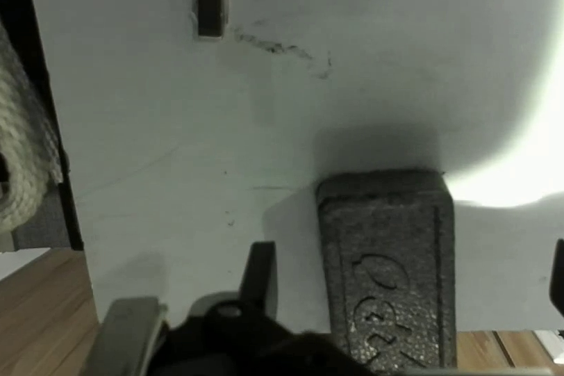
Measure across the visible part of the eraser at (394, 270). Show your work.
True span ≈ 4.5 cm
Endpoints: (325, 277), (454, 265)
Apparent span = √((454 − 325)² + (277 − 265)²) = 130 px
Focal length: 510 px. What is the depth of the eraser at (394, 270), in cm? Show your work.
Distance = focal length × true span ÷ apparent span = 510 × 4.5 ÷ 130 = 17.7 cm
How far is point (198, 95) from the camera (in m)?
0.21
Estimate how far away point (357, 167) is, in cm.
20.8
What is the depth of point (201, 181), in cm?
21.7
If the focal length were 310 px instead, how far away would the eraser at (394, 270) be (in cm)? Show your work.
Distance = focal length × true span ÷ apparent span = 310 × 4.5 ÷ 130 = 10.7 cm
